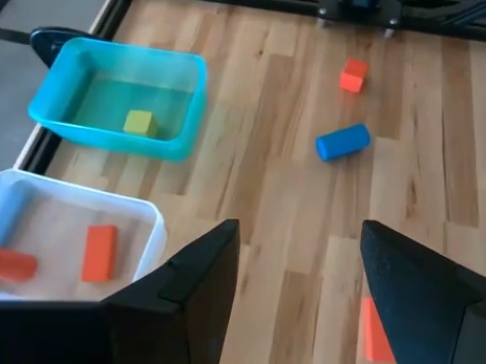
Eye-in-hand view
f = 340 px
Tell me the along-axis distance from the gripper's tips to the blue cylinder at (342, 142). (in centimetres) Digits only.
31.0
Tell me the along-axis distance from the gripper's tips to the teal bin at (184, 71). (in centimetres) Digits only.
36.8
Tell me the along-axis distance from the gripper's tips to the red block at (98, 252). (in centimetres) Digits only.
22.1
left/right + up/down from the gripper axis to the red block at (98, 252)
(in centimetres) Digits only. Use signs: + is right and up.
[-20.4, -14.6]
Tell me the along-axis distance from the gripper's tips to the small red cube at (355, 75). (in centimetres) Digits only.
37.7
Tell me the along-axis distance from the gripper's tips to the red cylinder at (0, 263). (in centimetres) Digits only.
18.3
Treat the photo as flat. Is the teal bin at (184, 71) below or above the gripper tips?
above
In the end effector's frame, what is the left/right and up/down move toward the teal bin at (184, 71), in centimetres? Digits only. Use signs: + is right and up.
[-13.1, 3.5]
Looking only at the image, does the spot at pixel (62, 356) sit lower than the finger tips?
yes
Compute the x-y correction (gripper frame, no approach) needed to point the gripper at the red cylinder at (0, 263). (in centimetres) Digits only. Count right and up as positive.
[-28.0, -13.5]
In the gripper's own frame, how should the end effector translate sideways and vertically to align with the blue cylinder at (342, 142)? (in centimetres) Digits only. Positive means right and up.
[7.1, -4.5]
